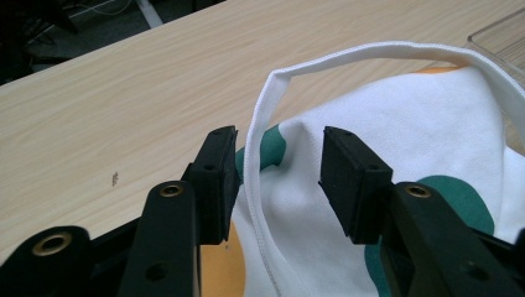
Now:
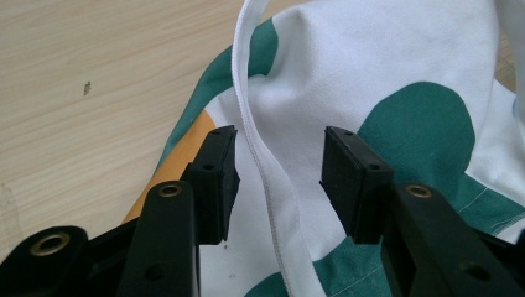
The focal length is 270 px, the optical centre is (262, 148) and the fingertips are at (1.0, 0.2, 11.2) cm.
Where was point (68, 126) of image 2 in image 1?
[99, 219]
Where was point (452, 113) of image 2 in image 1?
[465, 203]
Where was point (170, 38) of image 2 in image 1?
[187, 122]
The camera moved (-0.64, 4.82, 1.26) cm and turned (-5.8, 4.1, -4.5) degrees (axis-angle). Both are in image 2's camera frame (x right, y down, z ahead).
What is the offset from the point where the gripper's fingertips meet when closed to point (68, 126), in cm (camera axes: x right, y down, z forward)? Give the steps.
Match in image 1: (99, 219)
Lens distortion: small
Without the rotation = (99, 219) rotated by (5.8, -4.1, 4.5) degrees = (71, 179)
Parallax in y = 179 - 126 = 53 px
Pixels from centre = 179 - 148 = 31 px
Depth = (focal length * move down - pixels from centre * move ahead) / parallax = (270 * 4.82 - 31 * 1.26) / 53 = (1301.4 - 39.06) / 53 = 1262.34 / 53 = 23.8 cm
Right of the camera ~ -17.3 cm
Down from the camera ~ -2.0 cm
From the fingertips = (right, down, depth) - fingertips = (-17.3, -2.0, 23.8) - (1.0, 0.2, 11.2) = (-18.3, -2.2, 12.6) cm
Would the fingertips close on that exact spot? no
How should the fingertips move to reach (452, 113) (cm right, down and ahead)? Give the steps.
Match in image 1: (465, 203)
Lens distortion: small
Without the rotation = (465, 203) rotated by (5.8, -4.1, 4.5) degrees = (430, 187)
Parallax in y = 187 - 113 = 74 px
Pixels from centre = 187 - 148 = 39 px
Depth = (focal length * move down - pixels from centre * move ahead) / parallax = (270 * 4.82 - 39 * 1.26) / 74 = (1301.4 - 49.14) / 74 = 1252.26 / 74 = 16.9 cm
Right of the camera ~ 12.0 cm
Down from the camera ~ -2.3 cm
From the fingertips = (right, down, depth) - fingertips = (12.0, -2.3, 16.9) - (1.0, 0.2, 11.2) = (11.0, -2.5, 5.7) cm
Would the fingertips close on that exact spot? no
